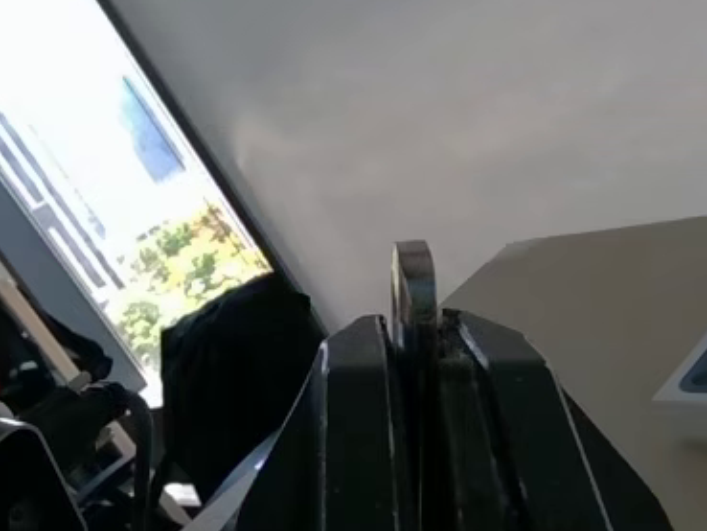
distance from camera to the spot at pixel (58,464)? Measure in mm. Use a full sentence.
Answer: Along the camera's viewing axis, the spot at pixel (58,464) is 189 millimeters out.
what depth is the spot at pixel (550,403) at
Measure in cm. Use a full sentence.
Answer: The distance from the camera to the spot at pixel (550,403) is 7.3 centimeters.
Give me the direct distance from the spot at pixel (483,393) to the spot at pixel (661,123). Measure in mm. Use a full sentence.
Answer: The straight-line distance between the spot at pixel (483,393) and the spot at pixel (661,123) is 902 millimeters.
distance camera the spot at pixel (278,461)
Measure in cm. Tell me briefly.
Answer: The spot at pixel (278,461) sits 7.0 centimeters from the camera.
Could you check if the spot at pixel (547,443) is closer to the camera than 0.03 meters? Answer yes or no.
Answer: no
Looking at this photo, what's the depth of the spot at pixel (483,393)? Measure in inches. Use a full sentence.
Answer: The z-distance from the camera to the spot at pixel (483,393) is 3.0 inches.
